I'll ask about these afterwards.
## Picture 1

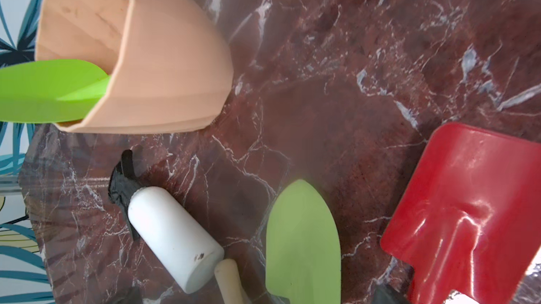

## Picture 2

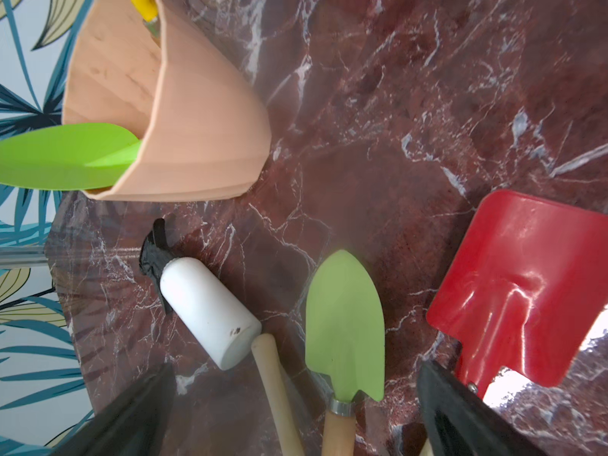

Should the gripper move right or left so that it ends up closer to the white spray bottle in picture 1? Left
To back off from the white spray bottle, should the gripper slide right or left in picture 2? Right
